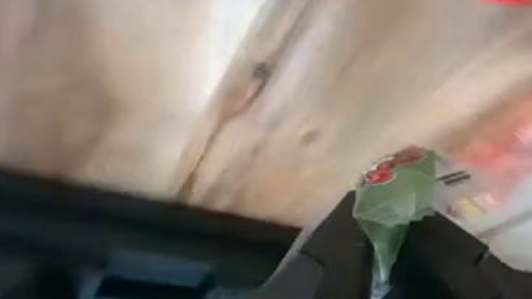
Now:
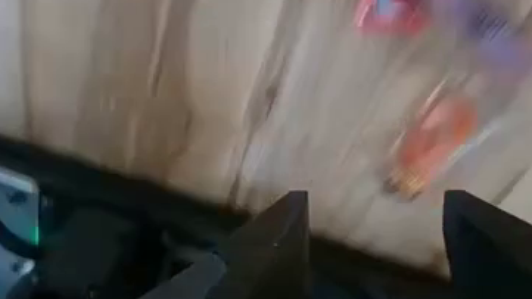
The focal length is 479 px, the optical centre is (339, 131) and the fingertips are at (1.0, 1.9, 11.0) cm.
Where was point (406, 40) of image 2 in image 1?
[526, 13]
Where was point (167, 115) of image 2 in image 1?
[59, 97]
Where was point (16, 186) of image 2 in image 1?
out of view
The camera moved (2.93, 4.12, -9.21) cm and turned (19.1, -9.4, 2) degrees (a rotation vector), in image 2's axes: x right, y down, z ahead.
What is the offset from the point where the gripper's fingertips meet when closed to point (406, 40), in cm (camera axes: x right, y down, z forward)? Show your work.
Match in image 1: (526, 13)
Lens distortion: small
Corrected for the turn = (526, 13) rotated by (-19.1, 9.4, -2) degrees = (615, 164)
Parallax in x = 615 - 406 = 209 px
Pixels from centre = 615 - 339 = 276 px
Depth = (focal length * move right - pixels from centre * move ahead) / parallax = (479 * 2.93 - 276 * (-9.21)) / 209 = (1403.47 - (-2541.96)) / 209 = 3945.43 / 209 = 18.9 cm
Right of the camera = (x - centre x) * depth / focal length = (406 - 339) * 18.9 / 479 = 2.6 cm
Down from the camera = (y - centre y) * depth / focal length = (40 - 131) * 18.9 / 479 = -3.6 cm
From the fingertips = (right, down, depth) - fingertips = (2.6, -3.6, 18.9) - (1.0, 1.9, 11.0) = (1.6, -5.5, 7.9) cm
Is that point where the fingertips would close? no
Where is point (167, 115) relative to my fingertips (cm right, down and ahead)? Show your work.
Match in image 1: (59, 97)
Lens distortion: small
Corrected for the turn = (59, 97) rotated by (-19.1, 9.4, -2) degrees = (151, 265)
Parallax in y = 265 - 115 = 150 px
Pixels from centre = 265 - 131 = 134 px
Depth = (focal length * move down - pixels from centre * move ahead) / parallax = (479 * 4.12 - 134 * (-9.21)) / 150 = (1973.48 - (-1234.14)) / 150 = 3207.62 / 150 = 21.4 cm
Right of the camera = (x - centre x) * depth / focal length = (167 - 339) * 21.4 / 479 = -7.7 cm
Down from the camera = (y - centre y) * depth / focal length = (115 - 131) * 21.4 / 479 = -0.7 cm
From the fingertips = (right, down, depth) - fingertips = (-7.7, -0.7, 21.4) - (1.0, 1.9, 11.0) = (-8.7, -2.6, 10.4) cm
Is that point where the fingertips would close? no
